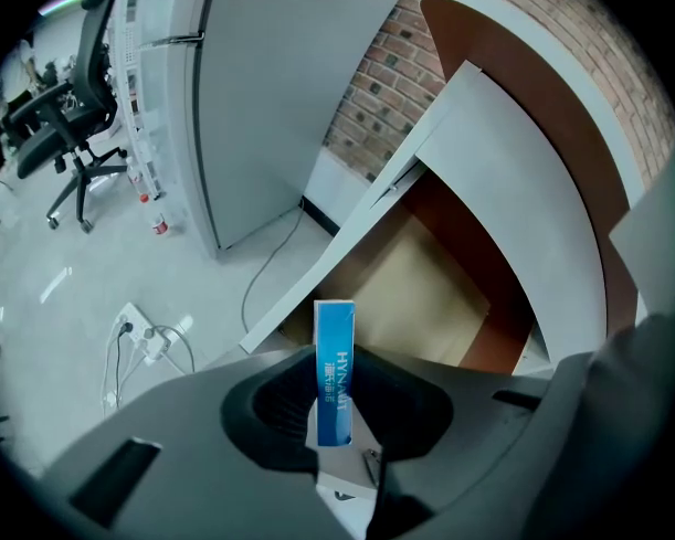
(1) So how far away from us is the small blue box @ (335, 339) in this picture?
A. 2 inches
B. 6 inches
C. 8 inches
D. 4 inches
Solution: D
(2) Please tell me the depth of the open drawer @ (422, 282) as seen from the camera.
A. 6 inches
B. 10 inches
C. 19 inches
D. 3 inches
Solution: B
(3) Is point (316, 120) farther from the camera than point (396, 297), or is it the other way around?
A. point (316, 120)
B. point (396, 297)
Solution: A
(4) So how far away from us is point (276, 214) in this picture?
A. 62 inches
B. 33 inches
Solution: B
(5) Find the distance between the small blue box @ (335, 339) and point (396, 297).
A. 14 inches
B. 7 inches
Solution: B
(6) Camera distance of point (410, 231)?
A. 19 inches
B. 11 inches
Solution: B
(7) So how far is point (450, 155) from the open drawer @ (422, 282)?
A. 4 inches
B. 8 inches
Solution: B
(8) How far into the scene is point (450, 155), counting from the camera?
A. 6 inches
B. 4 inches
Solution: B
